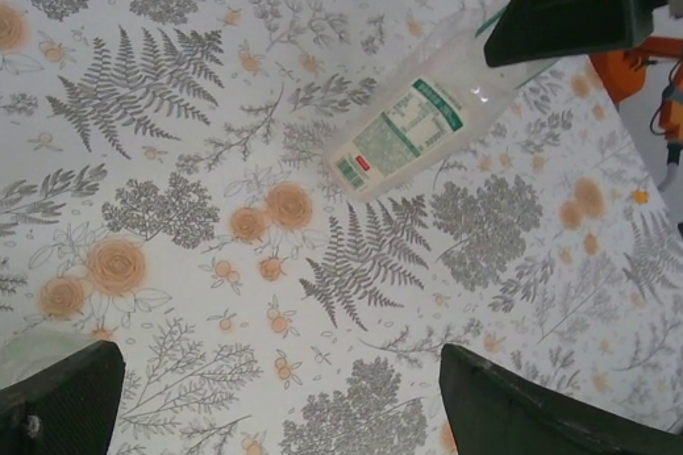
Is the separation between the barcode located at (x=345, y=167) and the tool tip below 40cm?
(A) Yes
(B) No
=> (A) Yes
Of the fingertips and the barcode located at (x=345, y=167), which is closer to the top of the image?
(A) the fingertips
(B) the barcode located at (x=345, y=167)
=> (B) the barcode located at (x=345, y=167)
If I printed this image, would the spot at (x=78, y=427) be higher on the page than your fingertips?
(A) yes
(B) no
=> (B) no
